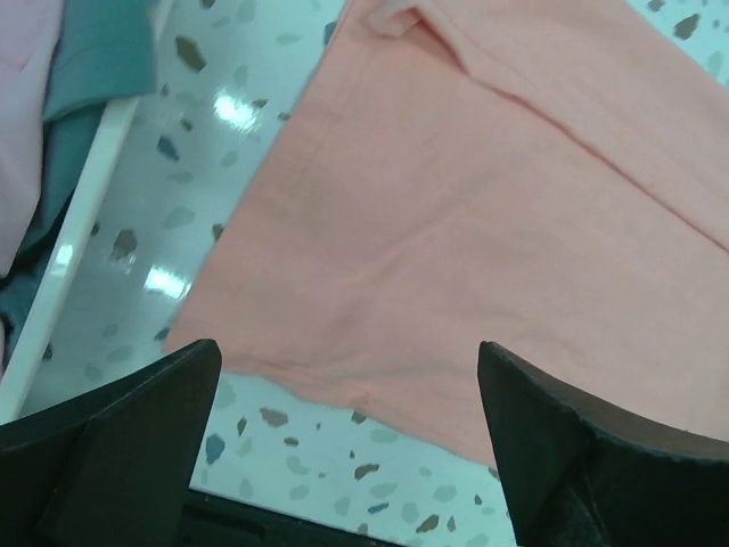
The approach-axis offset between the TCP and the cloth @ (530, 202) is 17.2 centimetres.
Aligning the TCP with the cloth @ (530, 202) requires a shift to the right.
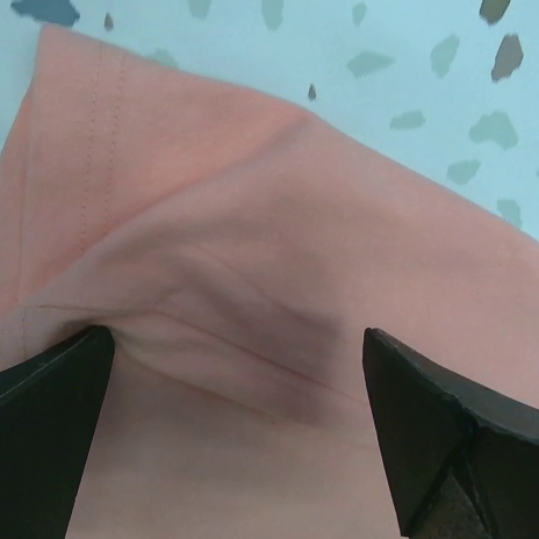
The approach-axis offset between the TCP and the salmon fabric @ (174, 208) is 3.1 centimetres.
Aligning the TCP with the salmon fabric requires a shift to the left.
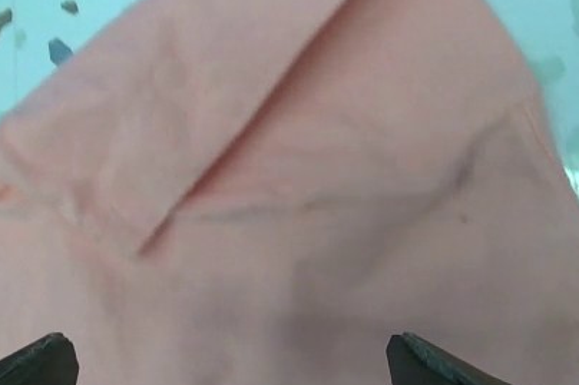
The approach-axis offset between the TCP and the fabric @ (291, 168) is 7.4 centimetres.
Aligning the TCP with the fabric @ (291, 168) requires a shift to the right.
